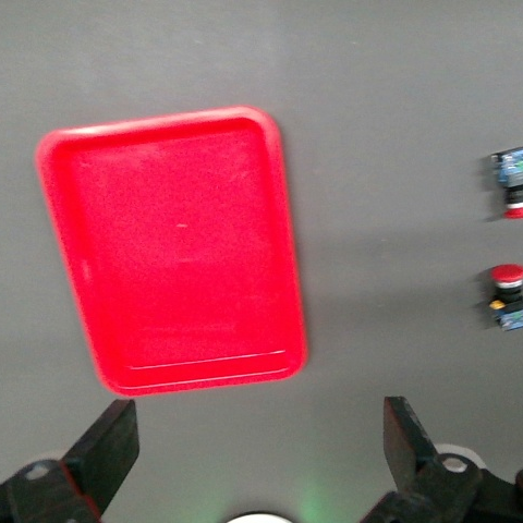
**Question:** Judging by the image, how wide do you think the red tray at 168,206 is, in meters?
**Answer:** The red tray at 168,206: about 0.268 meters.

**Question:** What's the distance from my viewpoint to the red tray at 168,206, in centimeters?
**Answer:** It's 50.0 centimeters away.

